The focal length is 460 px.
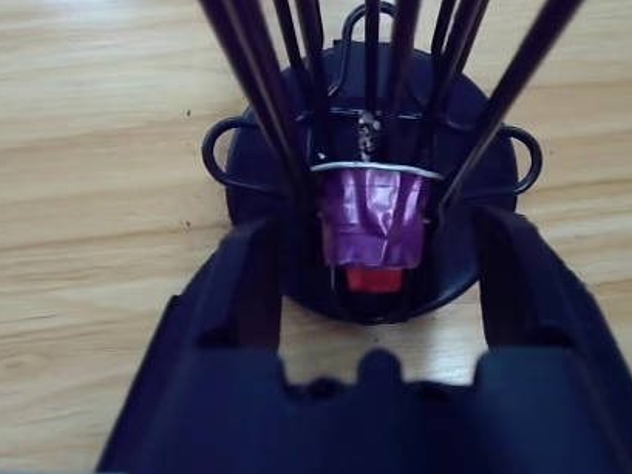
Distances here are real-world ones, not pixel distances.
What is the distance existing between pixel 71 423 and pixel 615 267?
20.7 cm

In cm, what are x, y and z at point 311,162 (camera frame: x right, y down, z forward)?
(-0.2, -2.8, 17.3)

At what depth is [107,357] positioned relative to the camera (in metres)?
0.17

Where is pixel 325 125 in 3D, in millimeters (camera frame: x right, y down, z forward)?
(4, -41, 171)

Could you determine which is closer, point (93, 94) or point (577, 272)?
point (577, 272)

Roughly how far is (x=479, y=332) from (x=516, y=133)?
0.07m

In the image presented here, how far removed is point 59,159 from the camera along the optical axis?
19.2 centimetres

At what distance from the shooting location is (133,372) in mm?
173

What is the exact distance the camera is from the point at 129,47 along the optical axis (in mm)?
199

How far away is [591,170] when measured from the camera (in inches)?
6.75

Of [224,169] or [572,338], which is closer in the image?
[572,338]

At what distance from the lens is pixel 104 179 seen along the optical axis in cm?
18.9

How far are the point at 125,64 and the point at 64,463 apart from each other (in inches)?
5.97

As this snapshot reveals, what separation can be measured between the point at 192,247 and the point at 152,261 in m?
0.01

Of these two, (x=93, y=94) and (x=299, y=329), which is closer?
(x=299, y=329)

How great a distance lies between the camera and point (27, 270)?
184mm

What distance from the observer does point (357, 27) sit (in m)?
0.19
